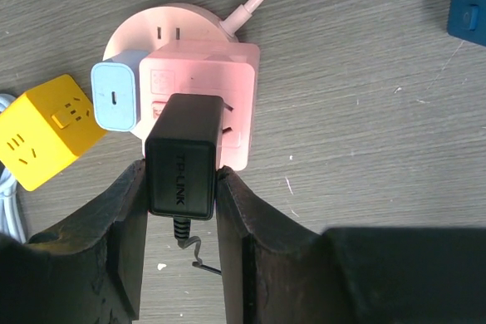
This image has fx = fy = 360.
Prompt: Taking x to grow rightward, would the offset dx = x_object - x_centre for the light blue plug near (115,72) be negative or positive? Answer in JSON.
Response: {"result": "negative"}

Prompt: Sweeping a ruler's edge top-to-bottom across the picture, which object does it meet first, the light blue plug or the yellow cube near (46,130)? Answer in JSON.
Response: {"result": "the light blue plug"}

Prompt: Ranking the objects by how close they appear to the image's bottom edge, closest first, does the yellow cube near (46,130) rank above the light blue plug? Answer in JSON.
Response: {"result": "yes"}

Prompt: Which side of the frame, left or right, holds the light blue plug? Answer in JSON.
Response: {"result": "left"}

